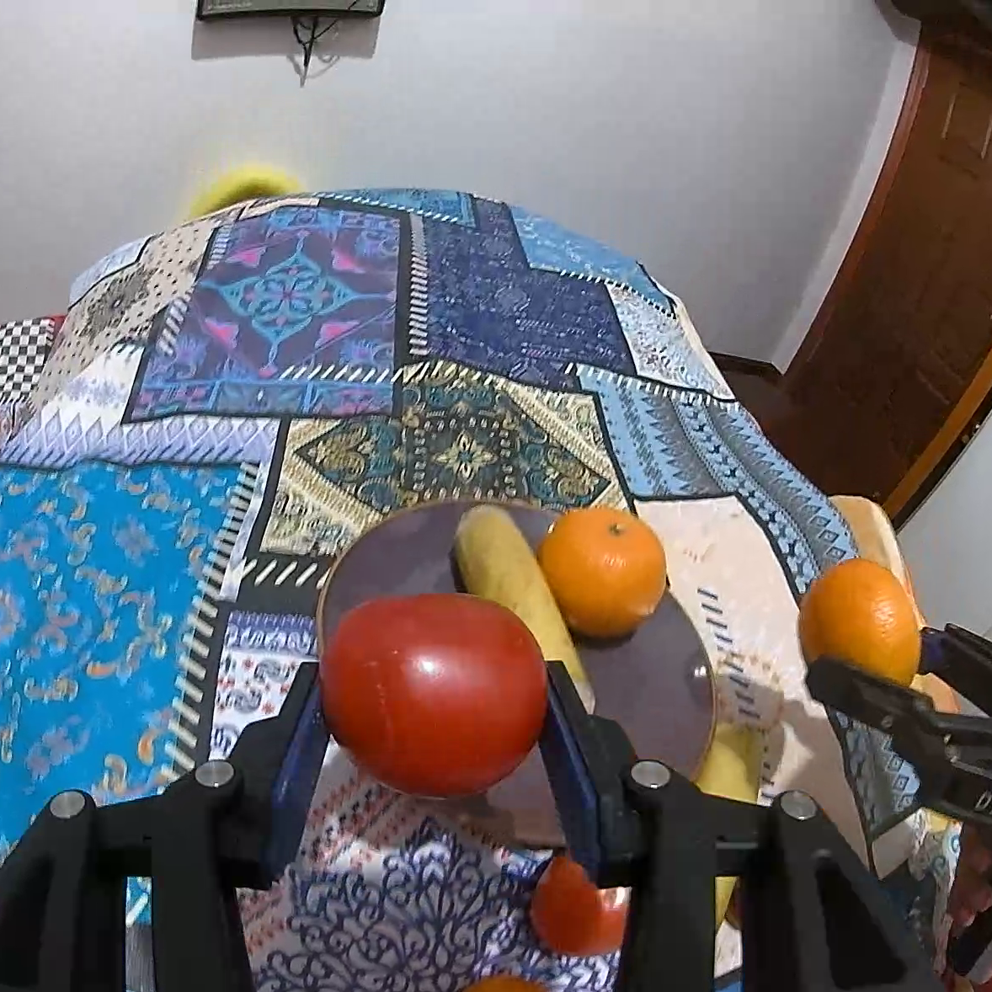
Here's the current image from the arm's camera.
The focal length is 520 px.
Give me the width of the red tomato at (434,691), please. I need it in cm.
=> Approximately 4.6 centimetres.
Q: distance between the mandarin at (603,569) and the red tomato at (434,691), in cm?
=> Approximately 15.8 centimetres.
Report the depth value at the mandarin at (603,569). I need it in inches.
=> Approximately 9.0 inches.
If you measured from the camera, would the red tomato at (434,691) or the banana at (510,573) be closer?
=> The red tomato.
